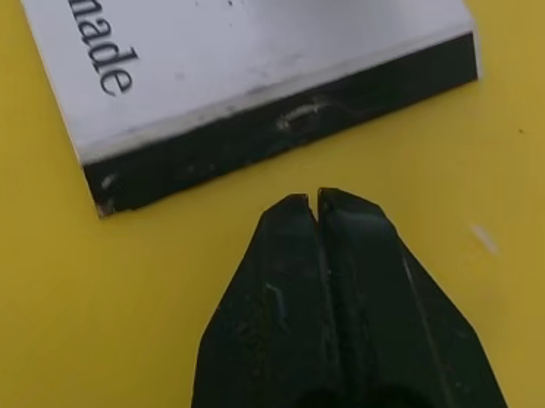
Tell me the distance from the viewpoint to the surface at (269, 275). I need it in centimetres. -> around 7.5 centimetres
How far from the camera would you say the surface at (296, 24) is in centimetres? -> around 10.4 centimetres
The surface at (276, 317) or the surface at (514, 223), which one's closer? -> the surface at (276, 317)
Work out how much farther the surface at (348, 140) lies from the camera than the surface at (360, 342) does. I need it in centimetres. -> around 4.2 centimetres
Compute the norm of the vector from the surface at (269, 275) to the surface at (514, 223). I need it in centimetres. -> around 5.6 centimetres
